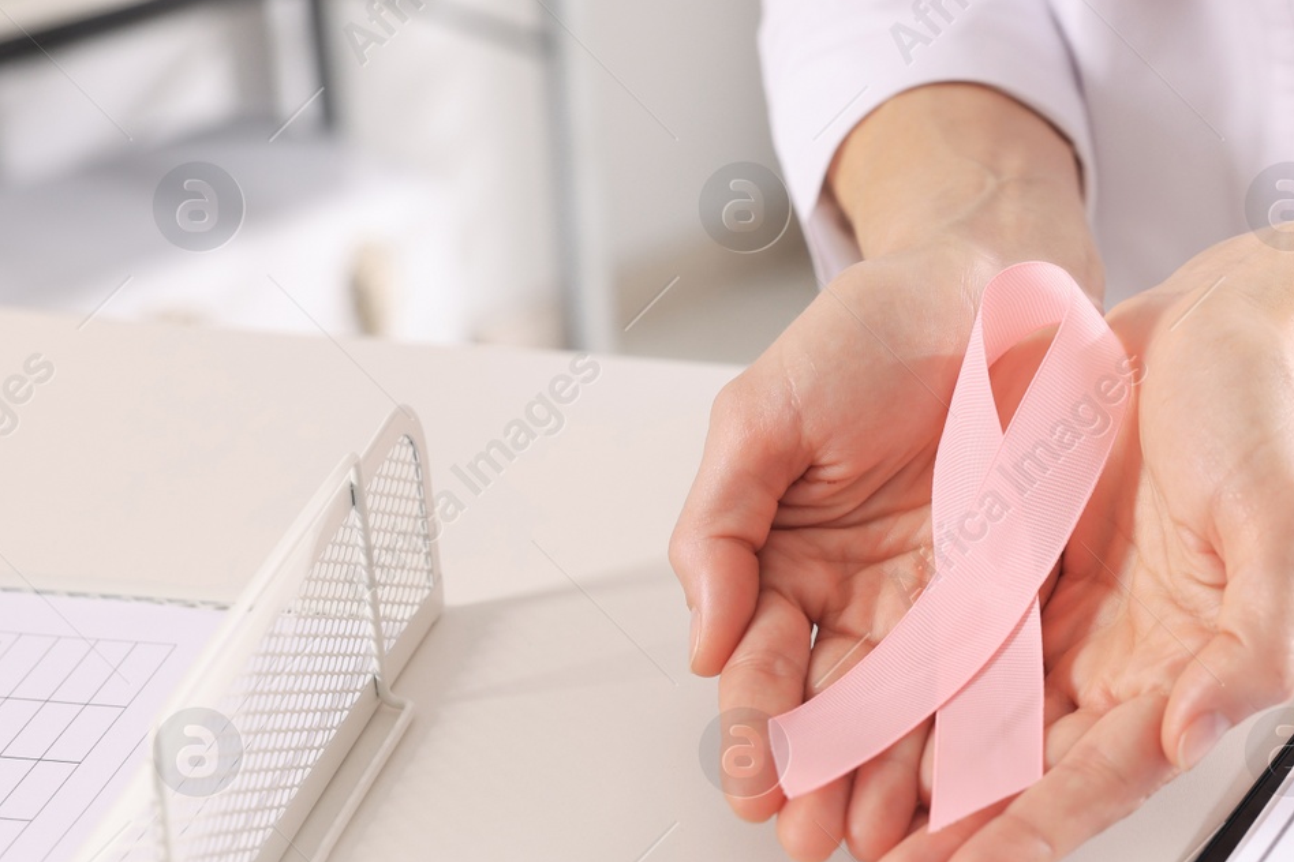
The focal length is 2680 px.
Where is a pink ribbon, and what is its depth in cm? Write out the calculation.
Position in the image: (980, 561)
Edges: (927, 823), (1080, 291)
Size in the image = √((1080 − 927)² + (823 − 291)²) = 554 px
Actual size ≈ 15.3 cm
Distance = focal length × actual size / size in the image = 2680 × 15.3 / 554 = 74.0 cm
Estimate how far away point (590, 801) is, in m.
0.689
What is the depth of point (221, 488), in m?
0.813
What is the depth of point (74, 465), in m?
0.821
